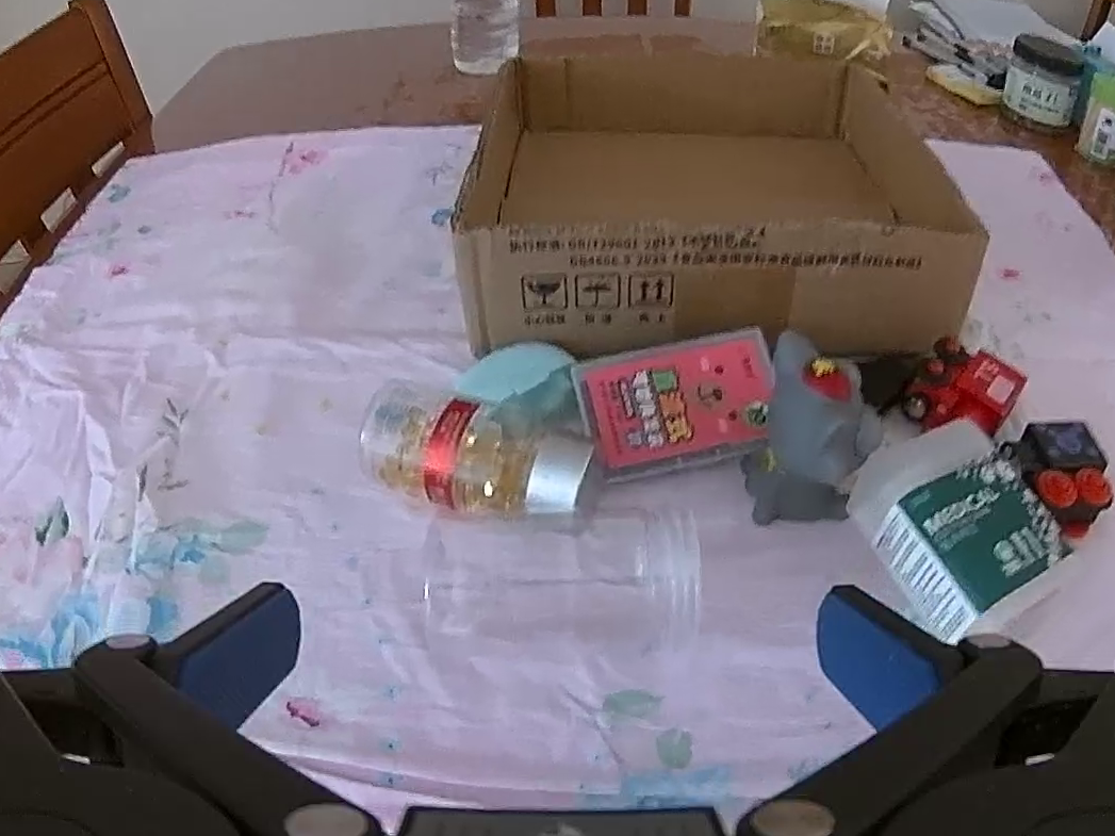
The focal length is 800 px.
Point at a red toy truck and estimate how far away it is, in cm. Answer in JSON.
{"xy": [964, 387], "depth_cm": 32.8}
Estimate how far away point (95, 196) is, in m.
0.541
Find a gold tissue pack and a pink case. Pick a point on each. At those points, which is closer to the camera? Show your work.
Gold tissue pack: pixel (825, 25), depth ≈ 63.4 cm
Pink case: pixel (666, 413), depth ≈ 33.3 cm
Depths: 33.3 < 63.4
Answer: pink case
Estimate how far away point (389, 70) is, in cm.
68.5
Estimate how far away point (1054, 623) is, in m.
0.267
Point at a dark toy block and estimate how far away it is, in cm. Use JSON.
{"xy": [1065, 477], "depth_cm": 28.6}
